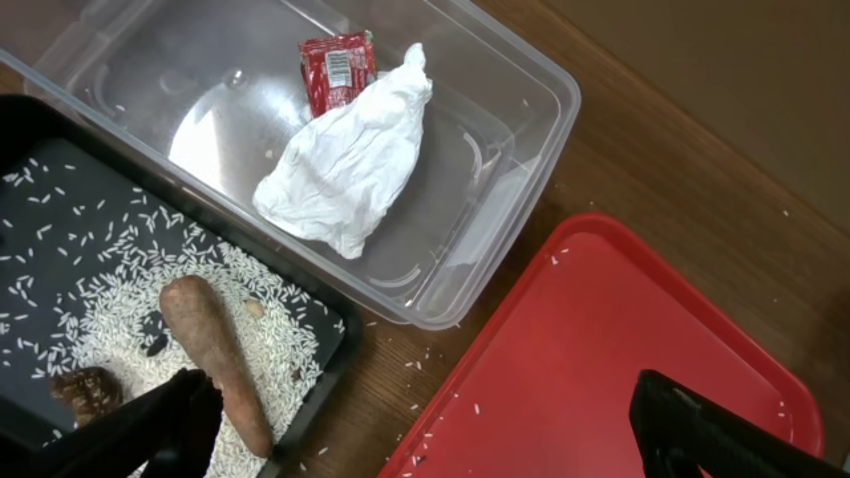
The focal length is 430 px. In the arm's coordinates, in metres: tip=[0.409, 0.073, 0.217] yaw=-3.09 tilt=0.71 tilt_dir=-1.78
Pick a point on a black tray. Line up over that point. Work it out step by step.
Black tray: pixel (332, 348)
Going straight down, the gripper lands at: (356, 354)
Error right in the image ≈ -0.017 m
Error up in the image ≈ 0.004 m
Image right, in the arm's axes = (cos(yaw), sin(yaw)) = (cos(-3.09), sin(-3.09)) = (-0.999, -0.052)
Image up, in the arm's axes = (-sin(yaw), cos(yaw)) = (0.052, -0.999)
Move = error right * image right + error up * image up = -0.017 * (-0.999, -0.052) + 0.004 * (0.052, -0.999) = (0.017, -0.003) m
Goal = tip + move = (0.409, 0.073) + (0.017, -0.003) = (0.426, 0.070) m
Length of the move = sqrt(0.017^2 + (-0.003)^2) = 0.017 m
Lined up before the move (within 0.02 m)? 0.017 < 0.02, so yes
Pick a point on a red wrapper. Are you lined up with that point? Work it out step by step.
Red wrapper: pixel (336, 73)
Going straight down, the gripper lands at: (356, 354)
Error right in the image ≈ -0.025 m
Error up in the image ≈ 0.201 m
Image right, in the arm's axes = (cos(yaw), sin(yaw)) = (cos(-3.09), sin(-3.09)) = (-0.999, -0.052)
Image up, in the arm's axes = (-sin(yaw), cos(yaw)) = (0.052, -0.999)
Move = error right * image right + error up * image up = -0.025 * (-0.999, -0.052) + 0.201 * (0.052, -0.999) = (0.035, -0.199) m
Goal = tip + move = (0.409, 0.073) + (0.035, -0.199) = (0.444, -0.126) m
Length of the move = sqrt(0.035^2 + (-0.199)^2) = 0.202 m
Lined up (within 0.02 m)? 0.202 >= 0.02, so no
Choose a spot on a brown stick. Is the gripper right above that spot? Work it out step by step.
Brown stick: pixel (213, 352)
Going straight down, the gripper lands at: (356, 354)
Error right in the image ≈ -0.089 m
Error up in the image ≈ 0.002 m
Image right, in the arm's axes = (cos(yaw), sin(yaw)) = (cos(-3.09), sin(-3.09)) = (-0.999, -0.052)
Image up, in the arm's axes = (-sin(yaw), cos(yaw)) = (0.052, -0.999)
Move = error right * image right + error up * image up = -0.089 * (-0.999, -0.052) + 0.002 * (0.052, -0.999) = (0.089, 0.003) m
Goal = tip + move = (0.409, 0.073) + (0.089, 0.003) = (0.498, 0.076) m
Length of the move = sqrt(0.089^2 + 0.003^2) = 0.089 m
Lined up (within 0.02 m)? 0.089 >= 0.02, so no
